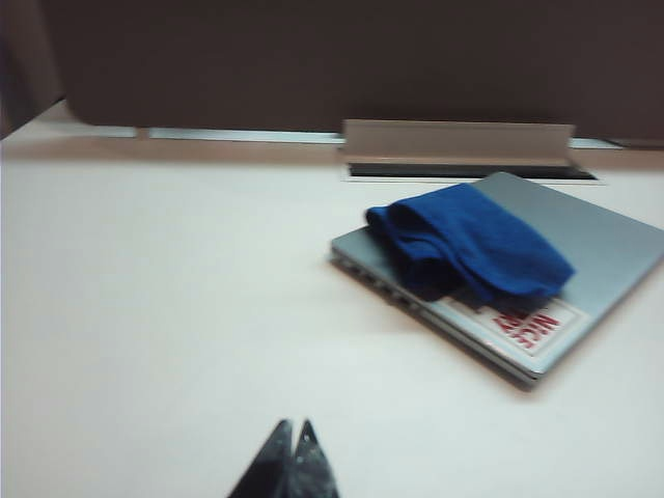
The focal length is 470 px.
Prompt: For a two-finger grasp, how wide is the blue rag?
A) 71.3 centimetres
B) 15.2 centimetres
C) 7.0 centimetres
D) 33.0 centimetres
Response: B

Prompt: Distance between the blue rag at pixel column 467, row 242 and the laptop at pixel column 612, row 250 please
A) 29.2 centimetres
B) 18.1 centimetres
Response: B

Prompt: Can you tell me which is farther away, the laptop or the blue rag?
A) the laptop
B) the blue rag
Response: A

